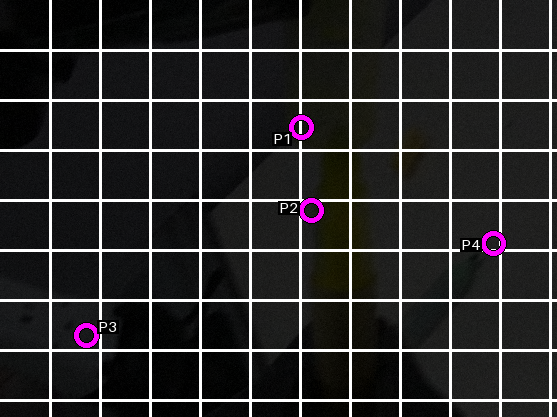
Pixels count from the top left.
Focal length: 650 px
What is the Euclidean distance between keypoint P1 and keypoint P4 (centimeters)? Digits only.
44.4
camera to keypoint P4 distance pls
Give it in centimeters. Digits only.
50.0
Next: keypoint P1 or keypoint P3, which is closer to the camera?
keypoint P1
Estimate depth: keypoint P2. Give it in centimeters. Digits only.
67.0
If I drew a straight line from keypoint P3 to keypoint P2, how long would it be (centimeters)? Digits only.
26.4
